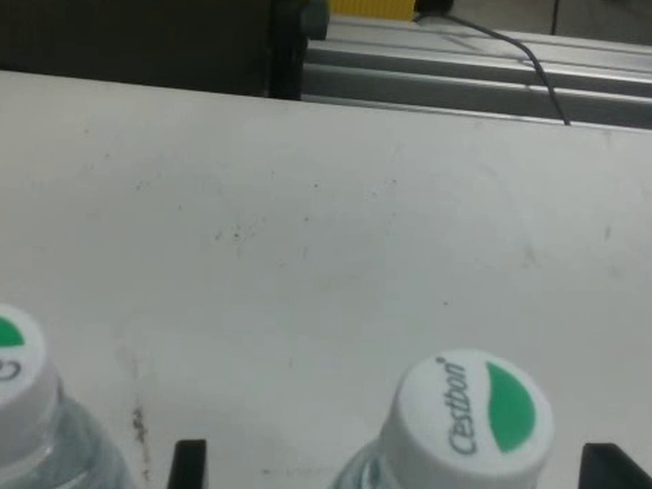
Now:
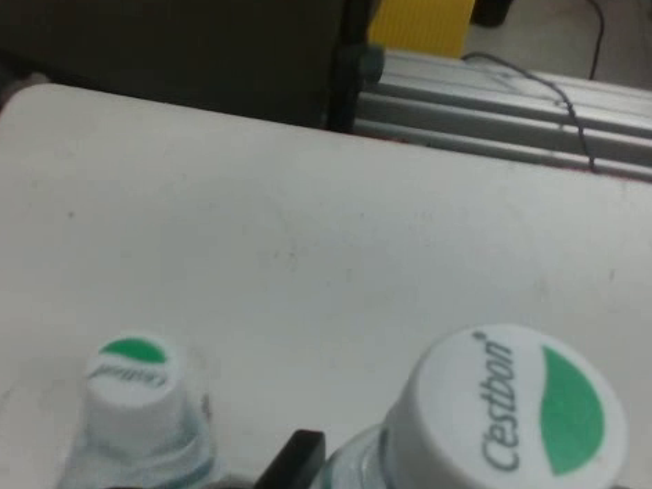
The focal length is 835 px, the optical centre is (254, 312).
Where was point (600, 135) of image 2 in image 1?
[572, 92]
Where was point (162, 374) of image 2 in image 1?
[15, 362]
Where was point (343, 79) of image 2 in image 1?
[284, 39]
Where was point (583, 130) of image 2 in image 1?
[553, 89]
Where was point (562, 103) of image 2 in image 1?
[527, 60]
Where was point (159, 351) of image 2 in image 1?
[12, 331]
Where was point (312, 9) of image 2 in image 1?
out of view
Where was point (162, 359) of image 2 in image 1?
[16, 341]
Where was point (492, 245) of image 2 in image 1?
[467, 210]
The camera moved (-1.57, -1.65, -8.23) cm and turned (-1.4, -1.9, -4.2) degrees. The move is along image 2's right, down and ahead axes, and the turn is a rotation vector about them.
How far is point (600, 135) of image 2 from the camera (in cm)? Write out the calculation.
Match in image 1: (572, 92)
Lens distortion: small
Without the rotation = (572, 92) rotated by (1.4, 1.9, 4.2) degrees = (623, 92)
Disparity in y = 92 - 135 = -43 px
Pixels from centre = 92 - 312 = -220 px
Depth = (focal length × move down - pixels from centre × move ahead) / disparity = (835 × (-1.65) - (-220) × (-8.23)) / (-43) = (-1377.75 - 1810.6) / (-43) = -3188.35 / (-43) = 74.1 cm
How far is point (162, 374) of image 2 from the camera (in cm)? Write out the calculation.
Match in image 1: (15, 362)
Lens distortion: small
Without the rotation = (15, 362) rotated by (1.4, 1.9, 4.2) degrees = (43, 325)
Disparity in x = 43 - 162 = -119 px
Pixels from centre = 43 - 254 = -211 px
Depth = (focal length × move right - pixels from centre × move ahead) / disparity = (835 × (-1.57) - (-211) × (-8.23)) / (-119) = (-1310.95 - 1736.53) / (-119) = -3047.48 / (-119) = 25.6 cm
